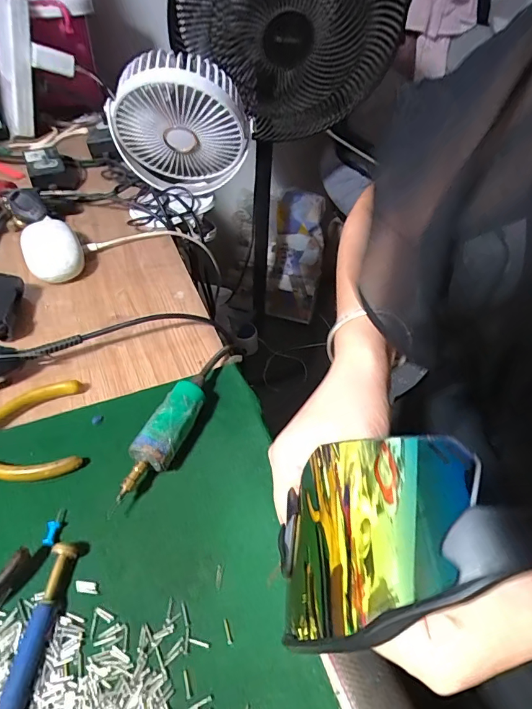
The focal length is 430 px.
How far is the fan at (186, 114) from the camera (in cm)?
51.1
